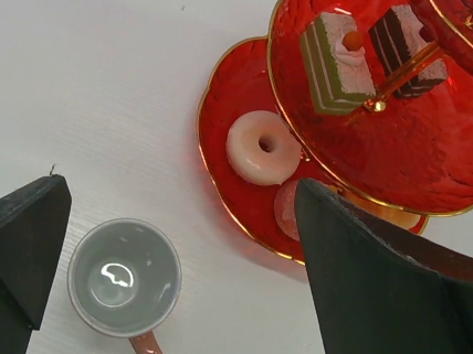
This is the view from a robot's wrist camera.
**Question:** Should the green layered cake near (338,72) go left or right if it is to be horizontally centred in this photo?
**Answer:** left

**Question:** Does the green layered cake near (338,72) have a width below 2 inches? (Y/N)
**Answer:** Y

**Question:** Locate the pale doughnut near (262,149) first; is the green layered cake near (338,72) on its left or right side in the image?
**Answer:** right

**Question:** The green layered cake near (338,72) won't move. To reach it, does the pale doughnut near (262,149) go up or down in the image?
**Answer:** up

